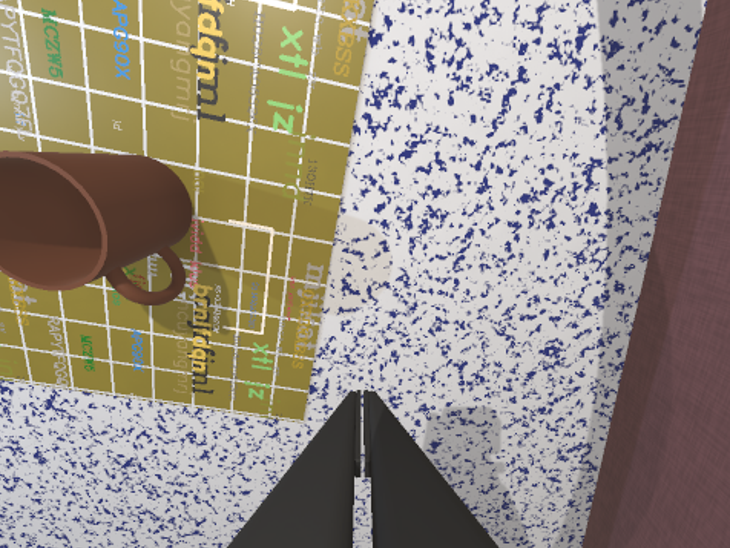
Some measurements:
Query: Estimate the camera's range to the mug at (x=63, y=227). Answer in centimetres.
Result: 23.3 cm.
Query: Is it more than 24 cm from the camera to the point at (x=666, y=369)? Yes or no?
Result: Yes.
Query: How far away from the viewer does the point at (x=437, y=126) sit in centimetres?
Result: 25.5 cm.
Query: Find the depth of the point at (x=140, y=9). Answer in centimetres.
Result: 22.6 cm.
